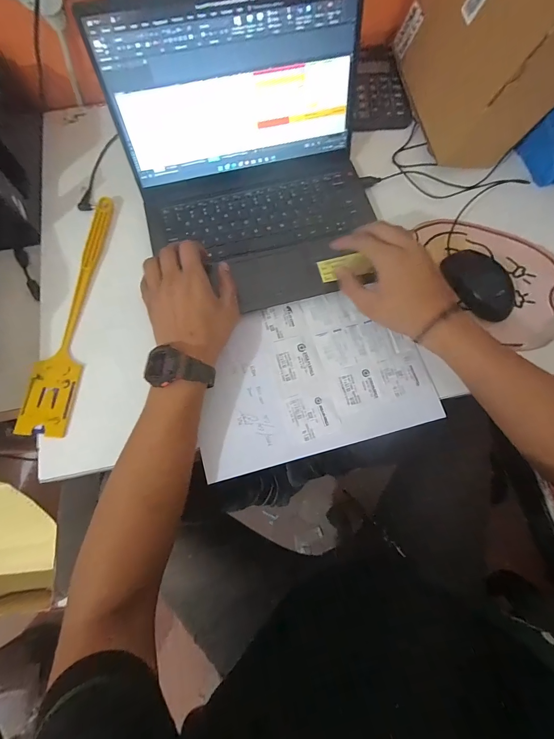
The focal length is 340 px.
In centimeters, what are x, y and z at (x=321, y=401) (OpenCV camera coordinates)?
(5.5, 3.8, 41.8)

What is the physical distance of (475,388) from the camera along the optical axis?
38.4 centimetres

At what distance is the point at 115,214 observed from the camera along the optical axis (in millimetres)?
475

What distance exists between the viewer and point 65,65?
47.9 centimetres

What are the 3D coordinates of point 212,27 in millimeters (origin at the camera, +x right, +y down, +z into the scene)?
(-72, -385, 355)

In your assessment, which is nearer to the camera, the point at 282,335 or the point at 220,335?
the point at 220,335

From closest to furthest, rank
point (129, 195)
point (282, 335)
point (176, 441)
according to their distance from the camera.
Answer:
point (176, 441)
point (282, 335)
point (129, 195)

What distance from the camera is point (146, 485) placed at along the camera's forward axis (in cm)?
33.3

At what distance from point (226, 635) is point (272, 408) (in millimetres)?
387

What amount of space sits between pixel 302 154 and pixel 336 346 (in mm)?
297

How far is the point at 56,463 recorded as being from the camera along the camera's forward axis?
38.9cm

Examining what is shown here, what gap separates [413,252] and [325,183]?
206 mm

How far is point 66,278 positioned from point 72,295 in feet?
0.104

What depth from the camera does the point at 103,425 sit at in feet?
1.354

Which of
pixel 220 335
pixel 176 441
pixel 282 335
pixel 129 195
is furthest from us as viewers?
pixel 129 195

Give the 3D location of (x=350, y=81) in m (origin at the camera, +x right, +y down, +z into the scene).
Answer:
(0.099, -0.385, 0.431)

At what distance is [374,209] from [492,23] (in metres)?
0.237

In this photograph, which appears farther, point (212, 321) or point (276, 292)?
point (276, 292)

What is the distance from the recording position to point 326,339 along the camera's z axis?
44.0cm

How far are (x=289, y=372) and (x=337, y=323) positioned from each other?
0.094 metres

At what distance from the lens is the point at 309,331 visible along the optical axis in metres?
0.444

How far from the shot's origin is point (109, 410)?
42.1cm

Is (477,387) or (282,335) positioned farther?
(282,335)
